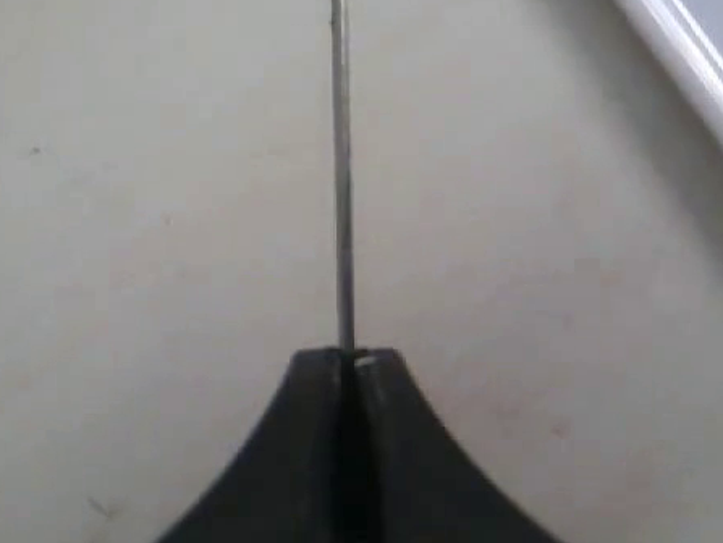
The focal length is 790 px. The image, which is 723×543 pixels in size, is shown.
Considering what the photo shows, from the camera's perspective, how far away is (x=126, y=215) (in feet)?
0.790

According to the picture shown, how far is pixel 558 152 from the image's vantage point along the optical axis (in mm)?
238

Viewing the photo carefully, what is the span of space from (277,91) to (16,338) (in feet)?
0.354

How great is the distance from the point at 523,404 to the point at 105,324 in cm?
12.4

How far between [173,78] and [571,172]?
0.125 m

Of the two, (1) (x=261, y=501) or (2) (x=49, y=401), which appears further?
(2) (x=49, y=401)

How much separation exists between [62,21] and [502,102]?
14.1cm

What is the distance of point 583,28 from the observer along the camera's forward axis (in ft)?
0.789

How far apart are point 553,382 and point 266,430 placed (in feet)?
0.513

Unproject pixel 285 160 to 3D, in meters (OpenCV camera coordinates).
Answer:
(-0.023, -0.034, 0.240)

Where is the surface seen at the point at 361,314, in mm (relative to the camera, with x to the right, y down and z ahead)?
(0, 13, 237)

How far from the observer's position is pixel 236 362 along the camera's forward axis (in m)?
0.237

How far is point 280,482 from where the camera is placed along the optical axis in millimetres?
82

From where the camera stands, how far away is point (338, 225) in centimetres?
23.7

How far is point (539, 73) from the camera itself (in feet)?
0.787

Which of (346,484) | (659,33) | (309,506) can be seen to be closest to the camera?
(309,506)

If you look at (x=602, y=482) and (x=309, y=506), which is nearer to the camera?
(x=309, y=506)

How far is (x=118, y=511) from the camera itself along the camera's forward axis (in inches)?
9.25

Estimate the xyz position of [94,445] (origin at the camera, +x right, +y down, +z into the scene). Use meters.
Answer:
(-0.078, 0.050, 0.236)

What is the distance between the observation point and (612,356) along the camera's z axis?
23.4 cm

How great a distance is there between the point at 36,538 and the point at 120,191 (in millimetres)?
102

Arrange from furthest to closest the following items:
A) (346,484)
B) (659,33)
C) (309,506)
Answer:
(659,33), (346,484), (309,506)

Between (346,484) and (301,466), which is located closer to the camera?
(301,466)
